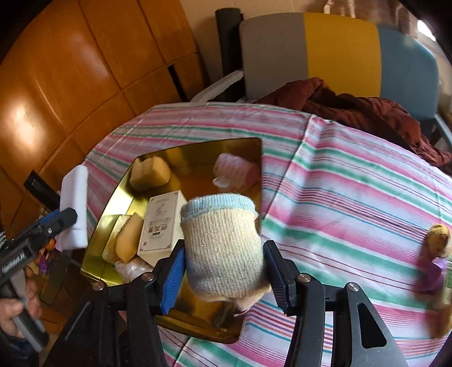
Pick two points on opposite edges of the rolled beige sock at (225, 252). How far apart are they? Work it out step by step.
Real span ≈ 4.8 cm
Endpoints: (186, 260), (262, 246)
Apparent span = √((262 - 186)² + (260 - 246)²) = 77 px
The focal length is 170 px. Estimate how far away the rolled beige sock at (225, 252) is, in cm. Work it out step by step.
Depth = focal length · real span / apparent span = 170 · 4.8 / 77 = 10.6 cm
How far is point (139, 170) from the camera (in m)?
0.316
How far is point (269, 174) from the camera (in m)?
0.279
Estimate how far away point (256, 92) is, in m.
0.863
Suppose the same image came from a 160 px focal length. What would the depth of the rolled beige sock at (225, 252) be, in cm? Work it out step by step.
Depth = focal length · real span / apparent span = 160 · 4.8 / 77 = 10.0 cm
